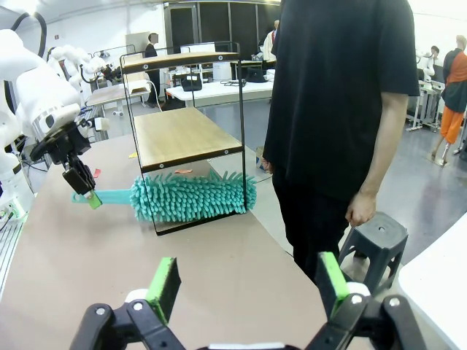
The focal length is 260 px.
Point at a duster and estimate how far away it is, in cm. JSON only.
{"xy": [193, 197], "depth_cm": 55.8}
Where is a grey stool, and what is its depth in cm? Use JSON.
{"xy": [379, 236], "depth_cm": 105.4}
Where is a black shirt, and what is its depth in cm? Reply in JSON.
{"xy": [336, 95], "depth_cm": 52.9}
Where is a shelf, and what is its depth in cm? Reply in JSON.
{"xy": [183, 134], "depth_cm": 60.3}
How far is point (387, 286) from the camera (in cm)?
113.8
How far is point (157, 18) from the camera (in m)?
5.268
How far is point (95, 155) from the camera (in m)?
0.952
